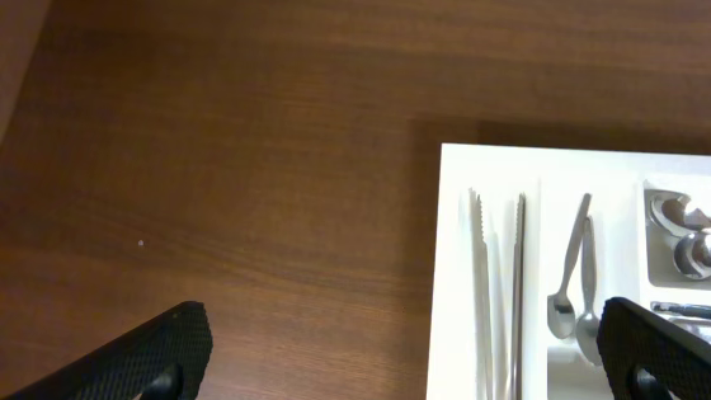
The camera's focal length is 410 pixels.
### Tell me the sideways distance I'd have to cover to line up with the spoon at (704, 250).
Options: right 27.0 cm | left 27.0 cm
right 27.0 cm

### How far does the hand need to go straight ahead to be even with the spoon at (704, 250)?
Options: 50.3 cm | 23.4 cm
23.4 cm

